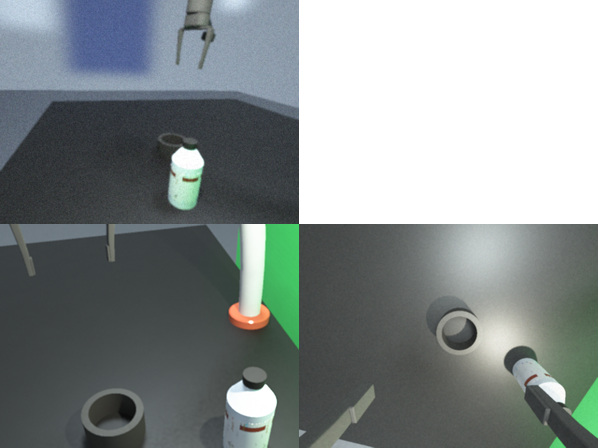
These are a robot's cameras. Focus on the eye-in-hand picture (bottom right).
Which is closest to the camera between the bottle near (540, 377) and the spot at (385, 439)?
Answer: The bottle near (540, 377)
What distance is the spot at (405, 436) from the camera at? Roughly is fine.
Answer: 49 centimeters
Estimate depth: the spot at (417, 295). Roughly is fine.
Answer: 35 centimeters
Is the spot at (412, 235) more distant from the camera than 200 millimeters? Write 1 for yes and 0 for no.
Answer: 1
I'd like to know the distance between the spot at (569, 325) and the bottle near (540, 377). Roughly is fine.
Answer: 15 centimeters
